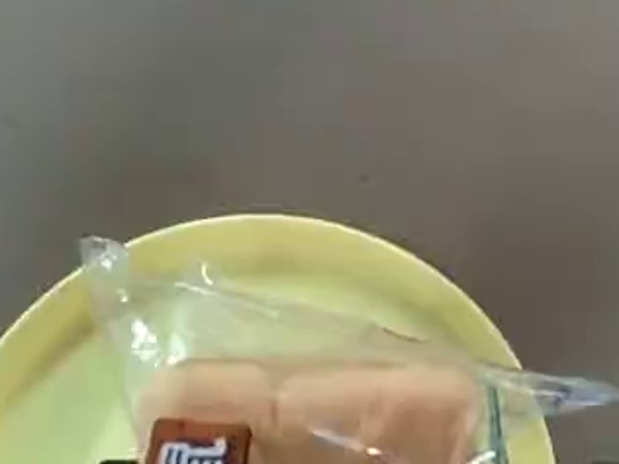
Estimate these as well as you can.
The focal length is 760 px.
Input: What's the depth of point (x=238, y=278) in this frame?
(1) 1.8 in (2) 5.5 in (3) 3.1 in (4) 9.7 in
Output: (4) 9.7 in
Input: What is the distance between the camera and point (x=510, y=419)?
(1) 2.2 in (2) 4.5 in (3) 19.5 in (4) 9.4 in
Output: (4) 9.4 in
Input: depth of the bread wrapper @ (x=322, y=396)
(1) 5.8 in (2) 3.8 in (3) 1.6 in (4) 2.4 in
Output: (1) 5.8 in
